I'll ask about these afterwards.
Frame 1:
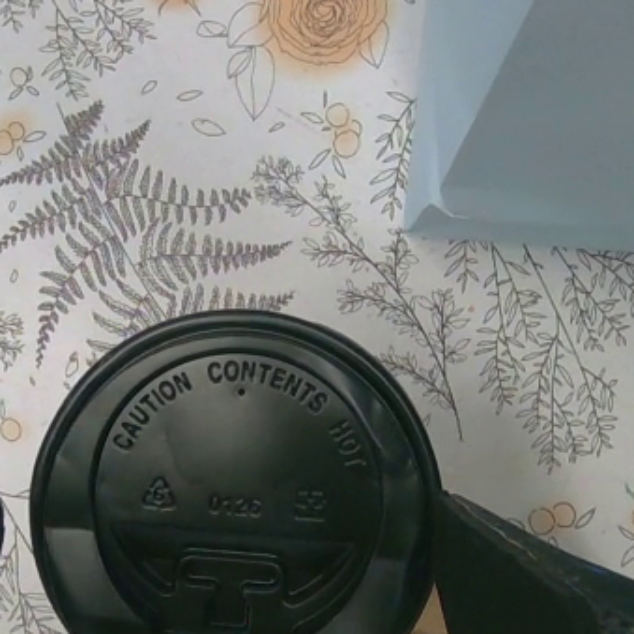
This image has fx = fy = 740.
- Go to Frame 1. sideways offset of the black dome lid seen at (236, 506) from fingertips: 0.4 cm right
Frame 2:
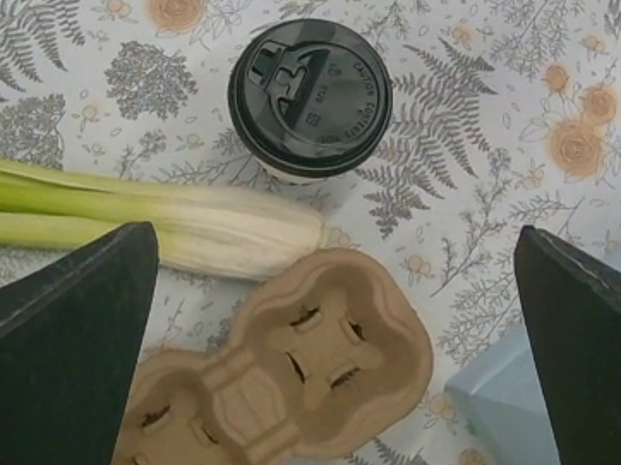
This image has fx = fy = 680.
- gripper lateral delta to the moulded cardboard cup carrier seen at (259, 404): 4.4 cm left
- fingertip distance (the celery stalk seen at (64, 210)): 31.7 cm
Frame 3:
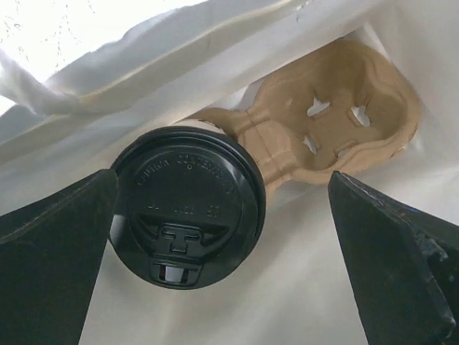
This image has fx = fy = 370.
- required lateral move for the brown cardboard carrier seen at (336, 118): right
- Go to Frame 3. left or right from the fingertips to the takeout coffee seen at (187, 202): left
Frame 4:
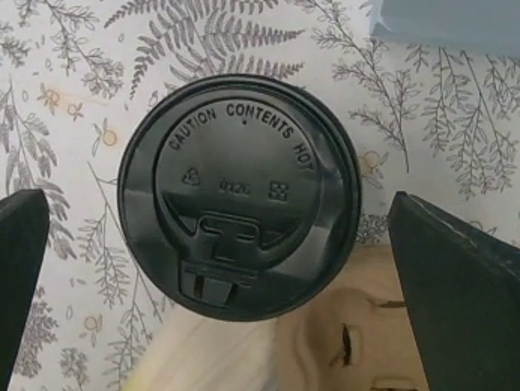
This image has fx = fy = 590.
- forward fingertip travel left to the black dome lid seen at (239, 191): 3.2 cm
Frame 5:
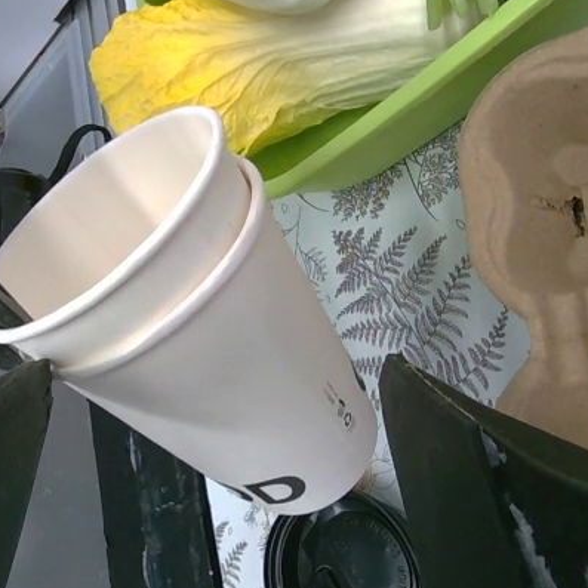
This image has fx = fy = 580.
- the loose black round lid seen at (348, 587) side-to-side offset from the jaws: 6.7 cm right
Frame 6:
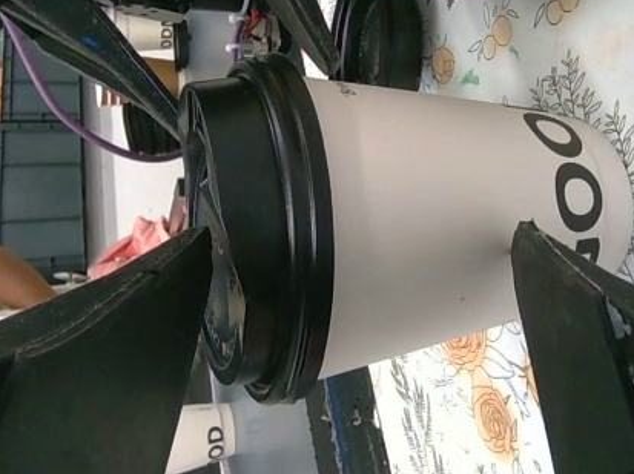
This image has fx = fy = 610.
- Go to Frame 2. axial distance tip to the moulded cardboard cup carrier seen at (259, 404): 5.1 cm
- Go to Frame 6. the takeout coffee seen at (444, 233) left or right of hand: right
